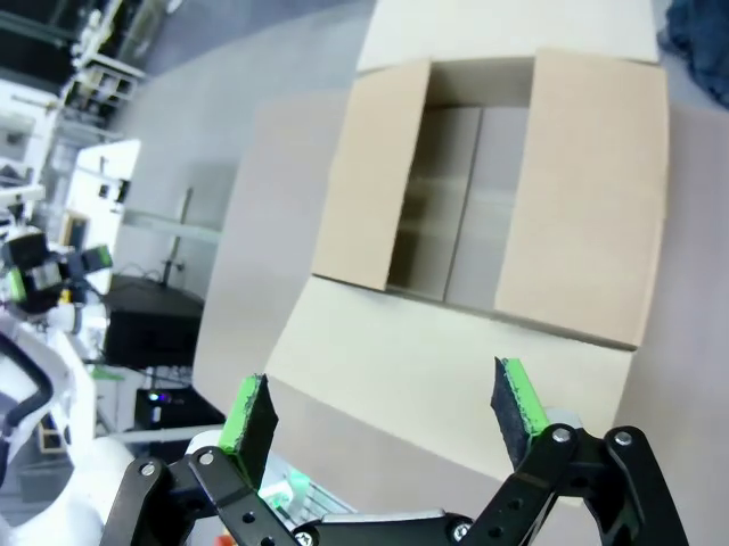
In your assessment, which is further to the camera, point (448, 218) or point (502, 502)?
point (448, 218)

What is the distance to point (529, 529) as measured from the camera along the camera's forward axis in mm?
69

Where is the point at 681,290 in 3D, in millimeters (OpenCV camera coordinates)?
(319, 10, 332)

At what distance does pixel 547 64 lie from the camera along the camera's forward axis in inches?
11.94

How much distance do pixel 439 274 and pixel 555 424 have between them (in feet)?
1.143

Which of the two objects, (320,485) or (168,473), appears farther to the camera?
(320,485)

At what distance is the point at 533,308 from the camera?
0.979 ft

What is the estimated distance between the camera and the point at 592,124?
283 millimetres

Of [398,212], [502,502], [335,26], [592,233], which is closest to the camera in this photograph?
[502,502]

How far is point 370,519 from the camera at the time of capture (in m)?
0.079

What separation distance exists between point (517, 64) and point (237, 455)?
384 millimetres

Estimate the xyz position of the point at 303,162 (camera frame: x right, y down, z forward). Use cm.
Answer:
(-8.5, -16.5, 55.4)

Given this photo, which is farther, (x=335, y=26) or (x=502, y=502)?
(x=335, y=26)

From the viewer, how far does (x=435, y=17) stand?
365mm

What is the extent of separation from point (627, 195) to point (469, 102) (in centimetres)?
22.6

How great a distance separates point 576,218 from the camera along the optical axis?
28.7cm

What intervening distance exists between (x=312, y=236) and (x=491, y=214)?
9.00 inches

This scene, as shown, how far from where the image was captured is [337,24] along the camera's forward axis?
1597 millimetres

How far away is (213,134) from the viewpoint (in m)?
1.856

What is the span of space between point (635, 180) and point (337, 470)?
0.442 meters

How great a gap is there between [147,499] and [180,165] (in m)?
2.186

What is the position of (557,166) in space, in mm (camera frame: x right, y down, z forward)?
(151, -90, 294)

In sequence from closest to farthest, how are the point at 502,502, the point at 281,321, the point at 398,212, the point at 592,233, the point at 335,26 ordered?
the point at 502,502
the point at 592,233
the point at 398,212
the point at 281,321
the point at 335,26
